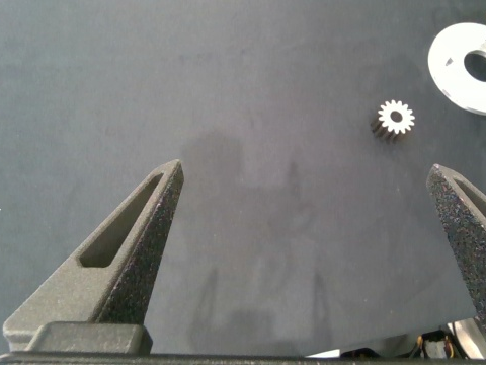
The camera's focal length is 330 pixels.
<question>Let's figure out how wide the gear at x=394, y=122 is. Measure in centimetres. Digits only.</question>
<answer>3.7</answer>
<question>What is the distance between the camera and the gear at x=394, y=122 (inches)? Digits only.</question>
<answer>14.5</answer>
